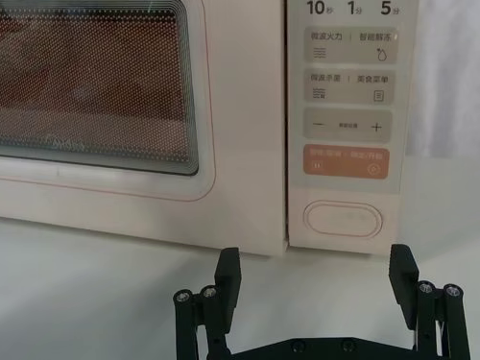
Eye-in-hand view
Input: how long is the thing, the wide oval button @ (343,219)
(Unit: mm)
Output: About 57 millimetres.
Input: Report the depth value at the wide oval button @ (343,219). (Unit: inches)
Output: About 10.9 inches.
